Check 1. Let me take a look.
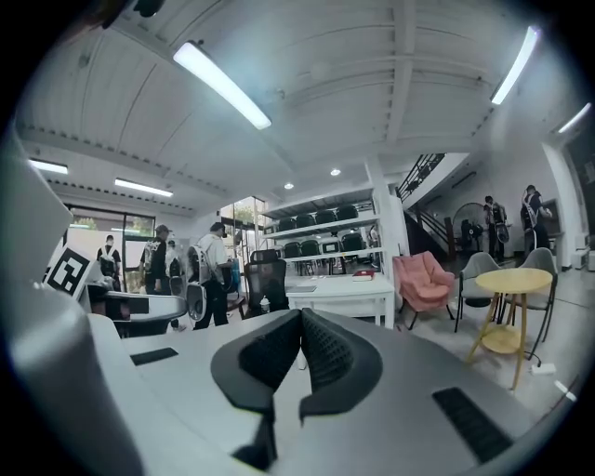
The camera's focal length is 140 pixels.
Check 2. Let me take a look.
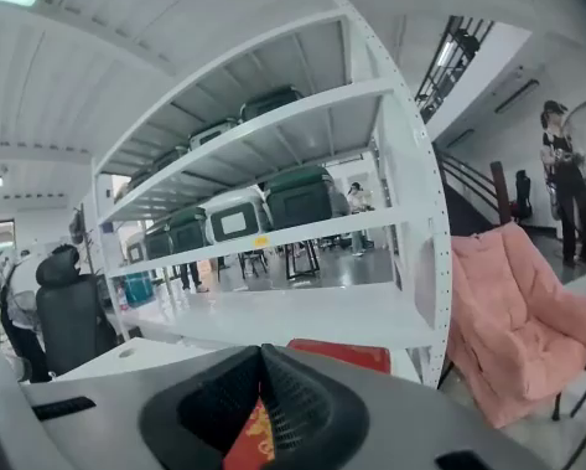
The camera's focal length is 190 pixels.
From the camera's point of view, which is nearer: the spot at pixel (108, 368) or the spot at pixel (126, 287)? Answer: The spot at pixel (108, 368)
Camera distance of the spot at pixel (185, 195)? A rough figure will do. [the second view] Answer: Roughly 1.3 meters
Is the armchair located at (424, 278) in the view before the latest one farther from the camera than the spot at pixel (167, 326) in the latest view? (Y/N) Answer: Y
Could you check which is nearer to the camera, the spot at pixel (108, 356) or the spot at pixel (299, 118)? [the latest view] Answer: The spot at pixel (108, 356)
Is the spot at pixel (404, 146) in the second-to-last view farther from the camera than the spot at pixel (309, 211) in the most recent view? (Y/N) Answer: Y
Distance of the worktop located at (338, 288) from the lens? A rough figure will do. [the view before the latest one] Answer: Roughly 1.2 meters
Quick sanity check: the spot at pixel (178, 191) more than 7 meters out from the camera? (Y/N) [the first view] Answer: N
